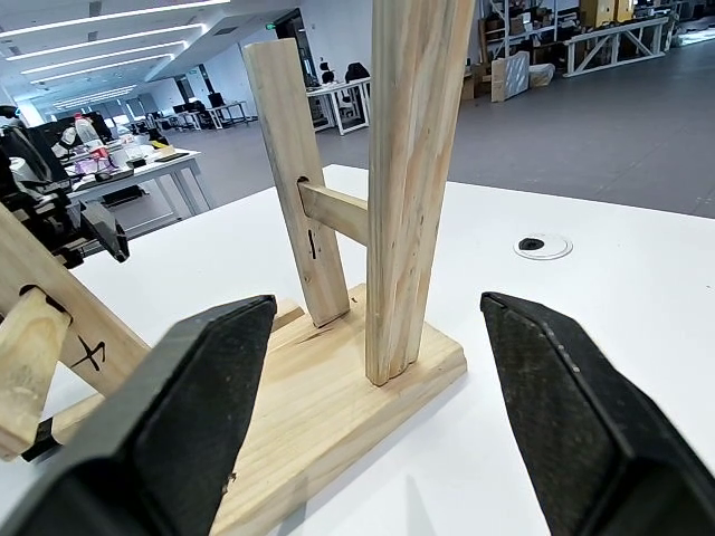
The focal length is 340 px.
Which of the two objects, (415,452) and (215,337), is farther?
(415,452)

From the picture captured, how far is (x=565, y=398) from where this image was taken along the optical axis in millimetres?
61

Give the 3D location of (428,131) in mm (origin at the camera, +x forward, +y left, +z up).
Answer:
(129, -21, 58)

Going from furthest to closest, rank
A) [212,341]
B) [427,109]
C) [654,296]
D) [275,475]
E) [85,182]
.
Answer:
[85,182]
[654,296]
[275,475]
[427,109]
[212,341]

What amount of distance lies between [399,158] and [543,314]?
0.264 ft

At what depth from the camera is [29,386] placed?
133 mm

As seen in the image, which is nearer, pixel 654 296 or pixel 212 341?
pixel 212 341

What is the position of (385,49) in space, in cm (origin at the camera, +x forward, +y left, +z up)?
(11.0, -0.4, 7.6)

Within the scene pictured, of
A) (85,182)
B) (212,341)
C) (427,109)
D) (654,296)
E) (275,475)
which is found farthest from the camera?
(85,182)

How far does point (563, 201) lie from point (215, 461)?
1.608ft

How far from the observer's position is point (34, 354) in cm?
14.8

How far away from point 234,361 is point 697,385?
268 millimetres

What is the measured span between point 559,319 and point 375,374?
0.157 m

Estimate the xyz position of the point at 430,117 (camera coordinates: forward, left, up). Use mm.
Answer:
(126, -22, 62)

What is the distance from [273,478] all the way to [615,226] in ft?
1.331

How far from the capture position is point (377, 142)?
0.424ft

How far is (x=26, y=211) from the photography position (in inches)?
8.57

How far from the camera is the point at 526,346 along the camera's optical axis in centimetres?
7.6

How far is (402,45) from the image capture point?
0.351ft

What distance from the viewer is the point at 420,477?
200 millimetres

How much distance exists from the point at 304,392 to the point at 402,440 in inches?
2.93

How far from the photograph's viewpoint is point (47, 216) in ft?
0.727

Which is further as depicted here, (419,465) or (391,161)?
(419,465)
